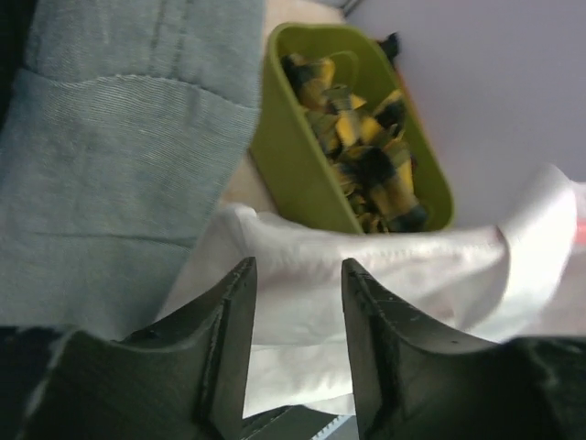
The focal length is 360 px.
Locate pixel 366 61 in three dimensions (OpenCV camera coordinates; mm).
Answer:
(127, -291, 654)

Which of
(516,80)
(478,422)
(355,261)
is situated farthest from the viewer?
(516,80)

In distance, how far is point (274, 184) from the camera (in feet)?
1.883

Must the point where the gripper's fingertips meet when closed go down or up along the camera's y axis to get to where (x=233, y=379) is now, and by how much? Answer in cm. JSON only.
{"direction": "down", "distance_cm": 2.4}

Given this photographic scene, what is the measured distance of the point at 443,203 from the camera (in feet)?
2.046

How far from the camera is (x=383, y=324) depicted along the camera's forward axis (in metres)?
0.081

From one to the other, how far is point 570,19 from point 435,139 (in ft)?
1.050

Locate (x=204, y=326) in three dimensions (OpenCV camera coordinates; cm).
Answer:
(-2.1, 2.4, 8.0)

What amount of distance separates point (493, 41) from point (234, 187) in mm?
619

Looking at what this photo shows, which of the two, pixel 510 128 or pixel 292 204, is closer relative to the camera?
pixel 292 204

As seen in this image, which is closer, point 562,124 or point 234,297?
point 234,297

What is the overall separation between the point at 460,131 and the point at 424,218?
1.284 feet

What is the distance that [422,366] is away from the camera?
46 millimetres

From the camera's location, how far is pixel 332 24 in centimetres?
57.0

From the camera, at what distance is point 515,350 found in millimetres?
33

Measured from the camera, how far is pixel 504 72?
73.0 cm

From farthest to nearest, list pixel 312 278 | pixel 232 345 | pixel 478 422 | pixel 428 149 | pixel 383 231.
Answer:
pixel 428 149 → pixel 383 231 → pixel 312 278 → pixel 232 345 → pixel 478 422

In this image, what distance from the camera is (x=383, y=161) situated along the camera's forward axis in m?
0.525

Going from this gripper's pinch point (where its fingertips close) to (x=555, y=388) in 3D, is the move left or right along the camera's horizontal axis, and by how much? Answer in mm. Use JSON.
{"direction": "right", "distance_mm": 22}

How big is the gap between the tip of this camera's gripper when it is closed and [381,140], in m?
0.462

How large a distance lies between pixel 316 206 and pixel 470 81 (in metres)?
0.531

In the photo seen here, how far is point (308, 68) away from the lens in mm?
510

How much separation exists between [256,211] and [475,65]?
0.584m

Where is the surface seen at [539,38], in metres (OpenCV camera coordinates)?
(0.465, -0.348, 0.679)

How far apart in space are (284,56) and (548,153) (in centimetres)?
55.2

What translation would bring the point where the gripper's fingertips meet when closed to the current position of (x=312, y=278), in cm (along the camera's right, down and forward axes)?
(0.6, 0.7, 1.6)
